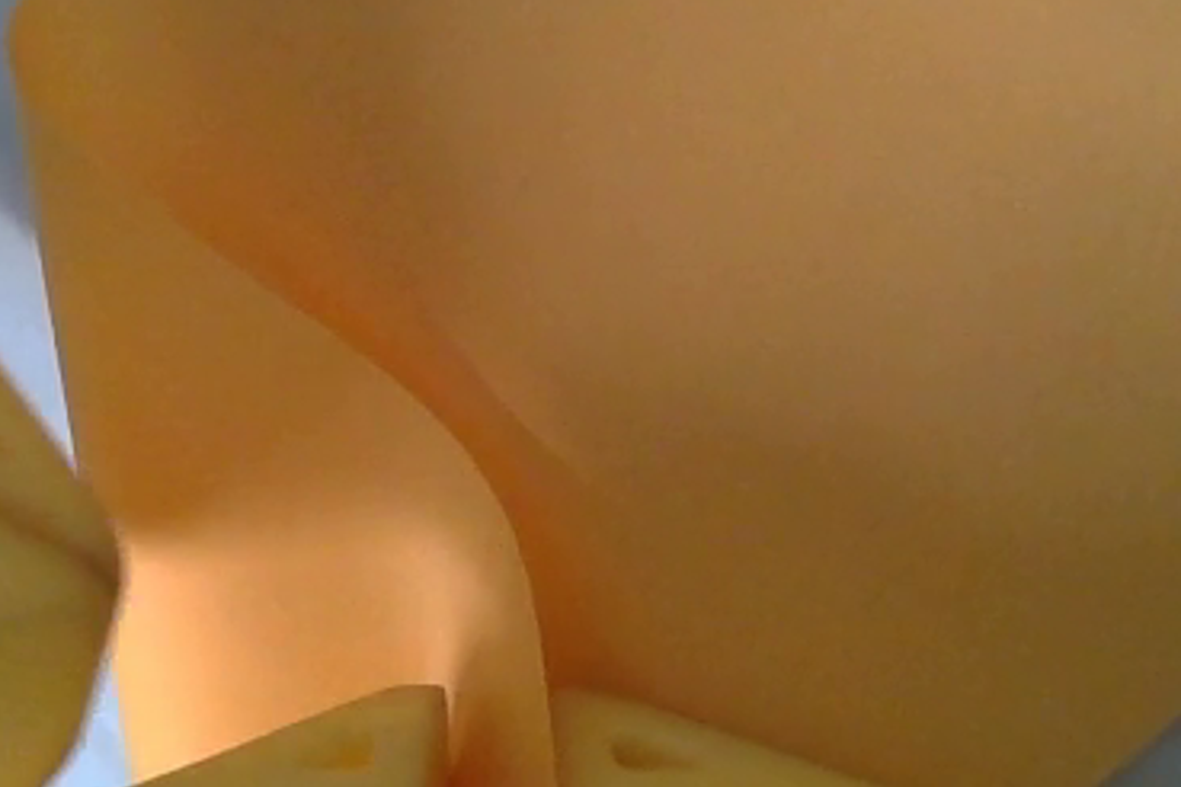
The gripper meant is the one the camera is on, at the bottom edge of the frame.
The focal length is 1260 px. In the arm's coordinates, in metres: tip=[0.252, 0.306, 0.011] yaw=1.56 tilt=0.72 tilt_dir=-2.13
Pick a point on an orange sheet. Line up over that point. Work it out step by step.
Orange sheet: at (776, 62)
Where the gripper would land: (511, 751)
Error right in the image ≈ 0.019 m
Error up in the image ≈ 0.049 m
Image right, in the arm's axes = (cos(yaw), sin(yaw)) = (cos(1.56), sin(1.56)) = (0.011, 1.000)
Image up, in the arm's axes = (-sin(yaw), cos(yaw)) = (-1.000, 0.011)
Move = error right × image right + error up × image up = 0.019 × (0.011, 1.000) + 0.049 × (-1.000, 0.011) = (-0.049, 0.020) m
Target = tip + move = (0.252, 0.306) + (-0.049, 0.020) = (0.203, 0.326) m
Length of the move = √((-0.049)² + 0.020²) = 0.053 m
Already lined up (within 0.02 m)? 0.053 ≥ 0.02, so no
